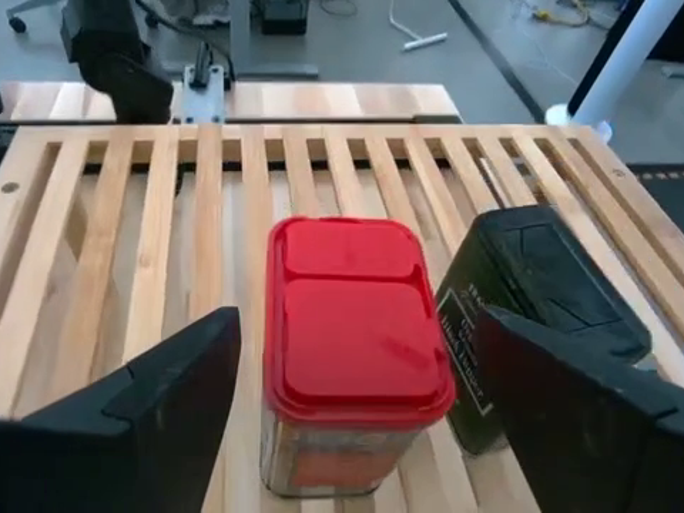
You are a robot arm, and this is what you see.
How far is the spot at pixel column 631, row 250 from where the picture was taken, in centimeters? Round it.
27 cm
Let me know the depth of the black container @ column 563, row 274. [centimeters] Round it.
14 cm
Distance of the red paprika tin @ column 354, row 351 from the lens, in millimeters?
113 mm
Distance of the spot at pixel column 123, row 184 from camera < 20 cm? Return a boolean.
false
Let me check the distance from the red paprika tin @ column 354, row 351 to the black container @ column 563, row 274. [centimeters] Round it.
7 cm
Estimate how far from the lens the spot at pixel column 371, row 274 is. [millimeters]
129 mm
